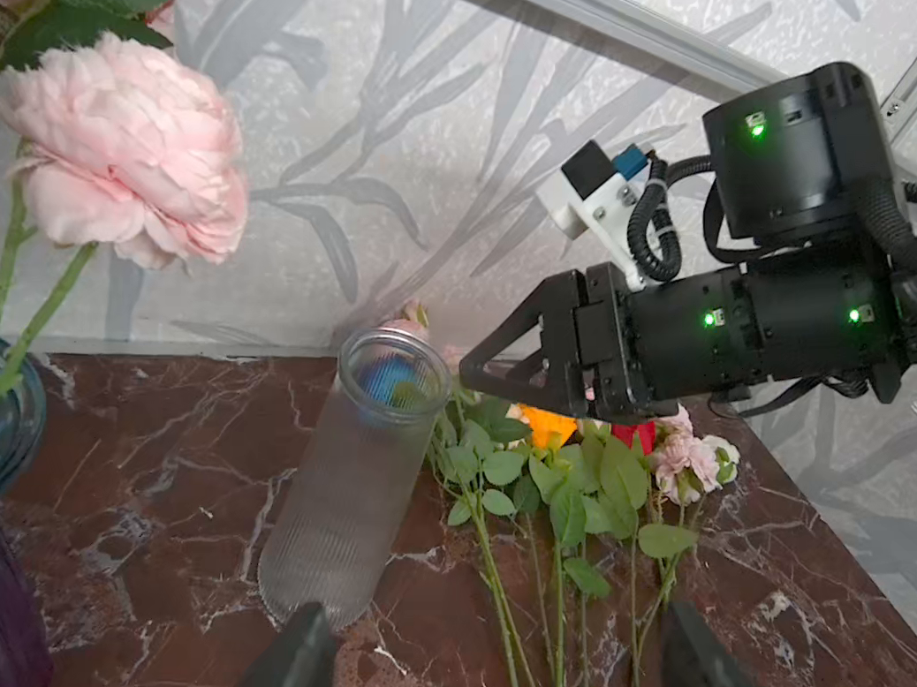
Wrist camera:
### Which way should the pink flower at (x=130, y=167) slide to reach the farther side edge of the photo, left or right?
right

### To get the pink flower at (x=130, y=167) more centred, should the arm rotate the camera a bit left?
yes

